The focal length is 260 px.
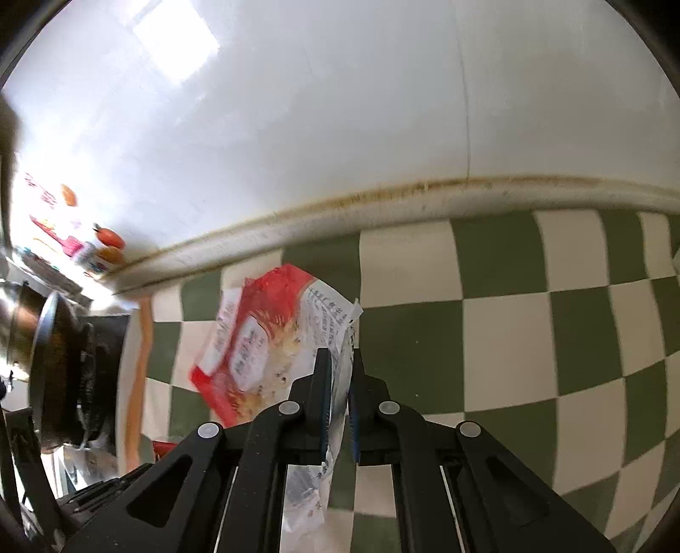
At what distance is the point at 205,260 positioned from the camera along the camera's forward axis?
270mm

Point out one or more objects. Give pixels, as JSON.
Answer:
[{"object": "big sugar bag", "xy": [259, 340]}]

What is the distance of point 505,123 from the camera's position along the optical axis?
11.4cm

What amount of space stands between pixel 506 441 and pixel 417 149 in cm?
20.2

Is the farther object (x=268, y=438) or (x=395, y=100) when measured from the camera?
(x=395, y=100)

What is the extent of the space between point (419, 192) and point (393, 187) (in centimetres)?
2.0

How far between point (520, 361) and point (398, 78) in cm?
19.0

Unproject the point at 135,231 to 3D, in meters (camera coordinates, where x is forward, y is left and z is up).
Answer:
(0.240, 0.248, 0.069)

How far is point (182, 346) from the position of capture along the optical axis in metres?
0.257

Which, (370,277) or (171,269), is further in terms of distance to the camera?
(171,269)

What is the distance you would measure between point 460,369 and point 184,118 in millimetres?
252

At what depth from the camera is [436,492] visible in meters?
0.042

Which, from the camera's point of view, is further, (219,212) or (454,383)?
(219,212)

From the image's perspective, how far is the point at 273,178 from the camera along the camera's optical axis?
0.181 meters

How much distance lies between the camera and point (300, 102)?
0.123 m

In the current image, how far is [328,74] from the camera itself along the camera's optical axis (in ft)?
0.348

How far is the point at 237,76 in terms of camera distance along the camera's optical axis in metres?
0.104

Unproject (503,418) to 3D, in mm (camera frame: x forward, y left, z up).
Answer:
(132, -108, -86)
